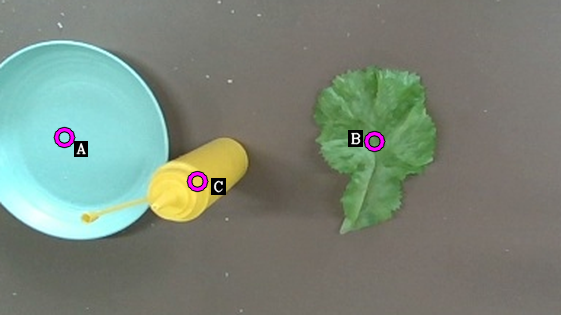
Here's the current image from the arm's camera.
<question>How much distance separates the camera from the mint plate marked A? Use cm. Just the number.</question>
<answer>57.2</answer>
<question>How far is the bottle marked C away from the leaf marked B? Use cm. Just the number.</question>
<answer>18.6</answer>
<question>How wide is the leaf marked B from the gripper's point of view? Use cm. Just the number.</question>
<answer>11.1</answer>
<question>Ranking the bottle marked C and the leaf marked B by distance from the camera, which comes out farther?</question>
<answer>leaf</answer>
